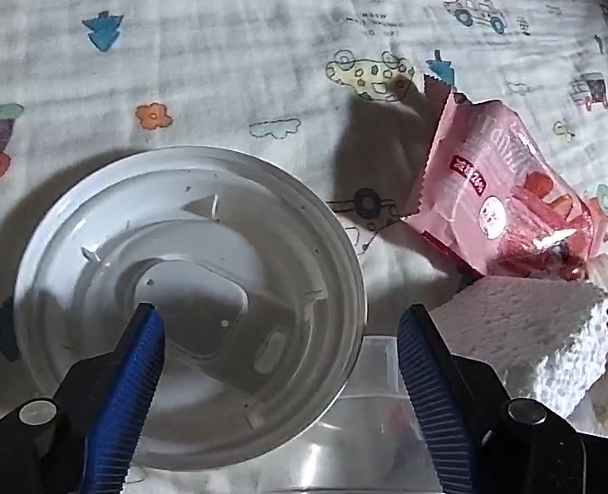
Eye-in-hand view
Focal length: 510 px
The surface at (68, 178) — depth?
A: 0.151 m
B: 0.081 m
C: 0.281 m
A

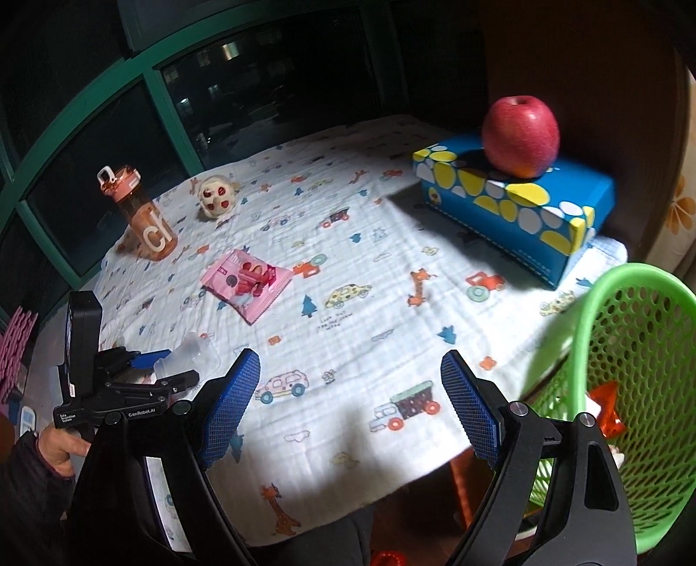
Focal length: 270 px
The surface at (220, 179) — depth?
A: 0.321 m
B: 0.469 m
C: 0.150 m
D: 0.219 m
B

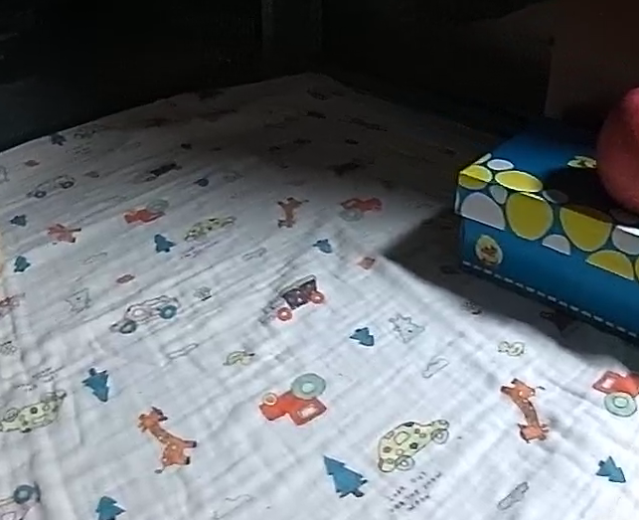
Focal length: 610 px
The surface at (578, 244) — depth?
A: 0.127 m
B: 0.646 m
C: 0.376 m
D: 0.218 m
C

